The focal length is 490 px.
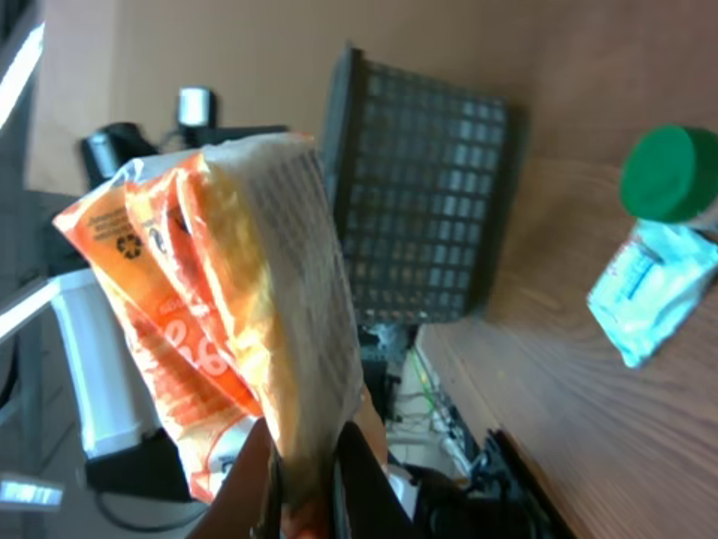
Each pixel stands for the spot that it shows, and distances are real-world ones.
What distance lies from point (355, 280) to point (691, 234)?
41.7 centimetres

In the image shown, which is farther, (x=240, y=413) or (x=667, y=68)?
(x=667, y=68)

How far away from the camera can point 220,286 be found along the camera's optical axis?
75 mm

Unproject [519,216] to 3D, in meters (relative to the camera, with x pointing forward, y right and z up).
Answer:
(0.693, 0.222, 0.074)

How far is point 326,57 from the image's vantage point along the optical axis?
93.8 centimetres

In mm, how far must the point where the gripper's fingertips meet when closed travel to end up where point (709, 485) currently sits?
399

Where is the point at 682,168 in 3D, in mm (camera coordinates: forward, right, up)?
(322, 205, 64)

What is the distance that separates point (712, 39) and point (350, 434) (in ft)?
1.64

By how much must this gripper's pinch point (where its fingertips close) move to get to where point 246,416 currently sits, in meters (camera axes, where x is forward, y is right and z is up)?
(0.011, -0.018, 0.002)

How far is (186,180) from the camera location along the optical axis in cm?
7.3

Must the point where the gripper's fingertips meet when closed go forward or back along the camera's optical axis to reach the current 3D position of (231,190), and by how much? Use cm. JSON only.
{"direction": "back", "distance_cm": 2.1}

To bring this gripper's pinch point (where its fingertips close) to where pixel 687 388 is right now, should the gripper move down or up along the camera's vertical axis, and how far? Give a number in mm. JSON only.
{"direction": "down", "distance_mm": 59}

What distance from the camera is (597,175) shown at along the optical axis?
54.2 centimetres

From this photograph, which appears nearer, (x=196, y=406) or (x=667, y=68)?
(x=196, y=406)

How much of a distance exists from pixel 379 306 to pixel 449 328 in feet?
0.66

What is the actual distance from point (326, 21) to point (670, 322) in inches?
31.18

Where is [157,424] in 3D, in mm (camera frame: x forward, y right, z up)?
(466, -200, -153)

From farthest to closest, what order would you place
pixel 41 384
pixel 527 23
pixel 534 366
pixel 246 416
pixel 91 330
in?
pixel 41 384, pixel 527 23, pixel 534 366, pixel 91 330, pixel 246 416

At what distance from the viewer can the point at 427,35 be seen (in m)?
0.96

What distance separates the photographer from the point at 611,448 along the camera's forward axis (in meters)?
0.47

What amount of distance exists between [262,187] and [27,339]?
4.09 meters

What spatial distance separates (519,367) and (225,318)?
0.62 meters

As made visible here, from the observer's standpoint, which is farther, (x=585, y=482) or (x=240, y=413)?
(x=585, y=482)

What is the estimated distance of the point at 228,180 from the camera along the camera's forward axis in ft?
0.24

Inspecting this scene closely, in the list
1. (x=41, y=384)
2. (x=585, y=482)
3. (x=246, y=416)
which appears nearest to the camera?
(x=246, y=416)

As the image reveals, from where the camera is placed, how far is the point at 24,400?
343.6cm

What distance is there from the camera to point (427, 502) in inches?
20.14
